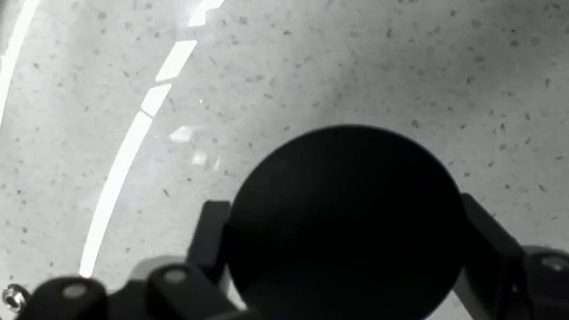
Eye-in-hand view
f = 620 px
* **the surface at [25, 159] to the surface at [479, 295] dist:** 17.4cm
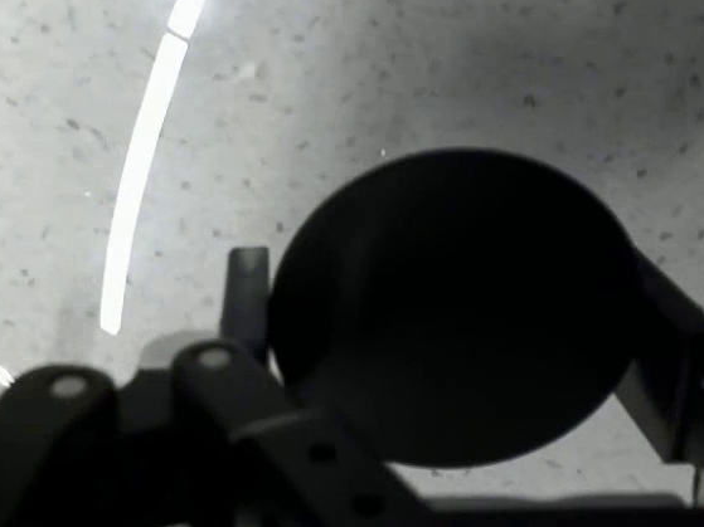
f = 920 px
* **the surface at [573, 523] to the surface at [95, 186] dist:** 14.2cm
